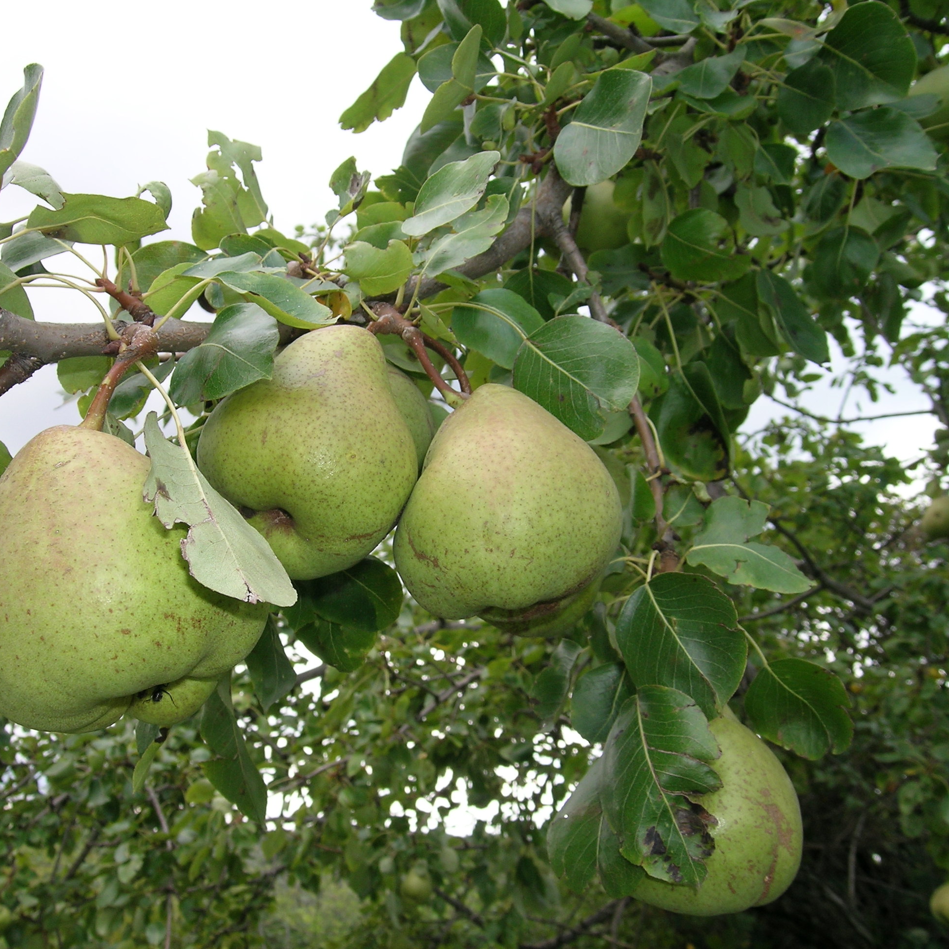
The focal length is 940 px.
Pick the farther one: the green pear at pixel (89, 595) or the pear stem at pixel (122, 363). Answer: The pear stem
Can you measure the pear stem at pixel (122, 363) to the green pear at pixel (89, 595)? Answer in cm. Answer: 8.0 centimeters
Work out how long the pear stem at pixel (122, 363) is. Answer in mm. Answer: 37 millimeters
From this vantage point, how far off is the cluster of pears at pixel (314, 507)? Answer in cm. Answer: 29.4 centimeters
